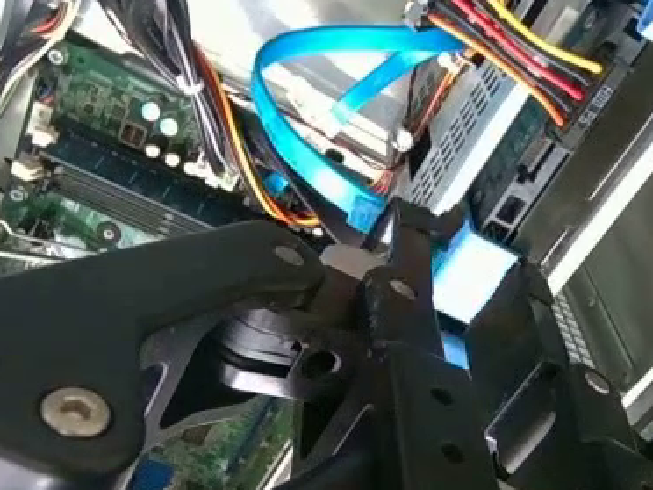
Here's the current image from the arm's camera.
Q1. Quick one: how much further out is pixel (399,7) than pixel (88,413)? Use a full sentence.
A1. The depth of pixel (399,7) exceeds that of pixel (88,413) by 24.6 cm.

Q2. Quick one: how much further out is pixel (362,86) than pixel (527,171)? Use a full sentence.
A2. The depth of pixel (362,86) exceeds that of pixel (527,171) by 7.6 cm.

Q3. Quick one: how much further out is pixel (276,208) than pixel (60,427)? Use a full sentence.
A3. The depth of pixel (276,208) exceeds that of pixel (60,427) by 23.8 cm.

Q4. what depth is pixel (483,473) at
Use a full sentence.
A4. The depth of pixel (483,473) is 7.7 cm.

Q5. Taking depth into account, what's the distance between pixel (276,208) and pixel (362,86)? Use a full sentence.
A5. A straight line from pixel (276,208) to pixel (362,86) would be 6.9 cm long.

